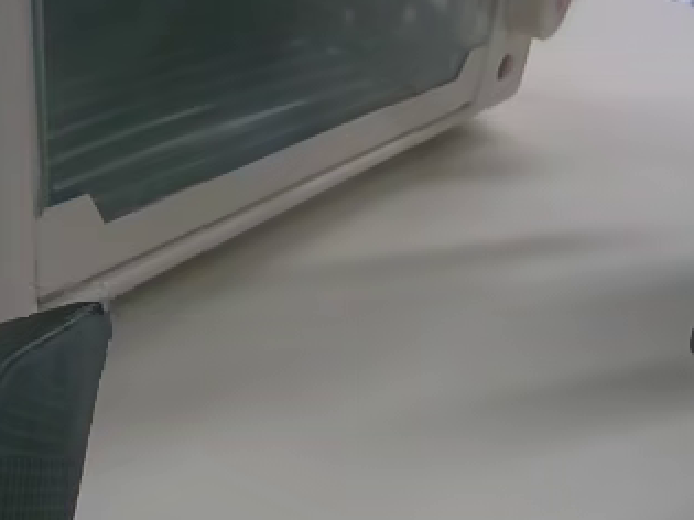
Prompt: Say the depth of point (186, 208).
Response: 28.1 centimeters

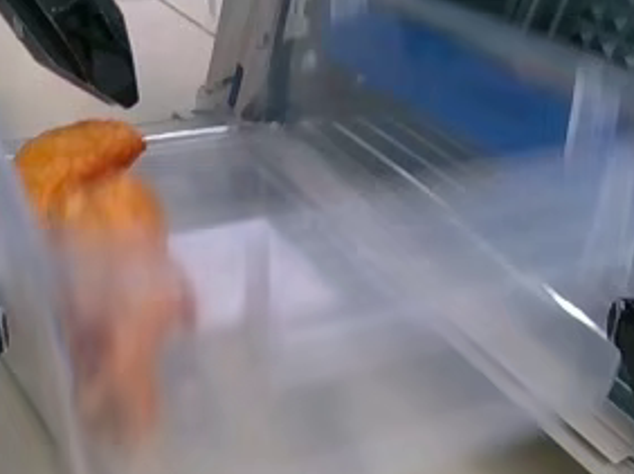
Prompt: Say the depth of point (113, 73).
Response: 28.4 centimeters

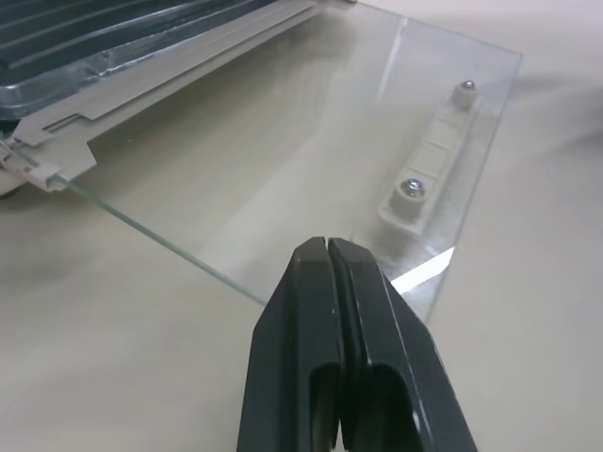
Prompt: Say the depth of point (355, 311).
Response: 6.5 centimeters

